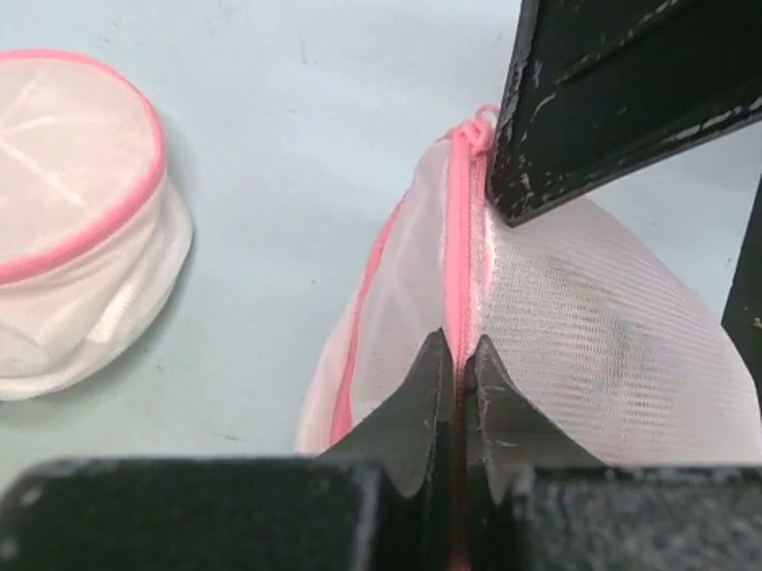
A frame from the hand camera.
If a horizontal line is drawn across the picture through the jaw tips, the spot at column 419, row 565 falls below it.
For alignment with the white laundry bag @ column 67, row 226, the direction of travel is left.
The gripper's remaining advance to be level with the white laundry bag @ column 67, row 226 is 14 centimetres.
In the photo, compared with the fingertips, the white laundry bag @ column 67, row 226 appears higher.
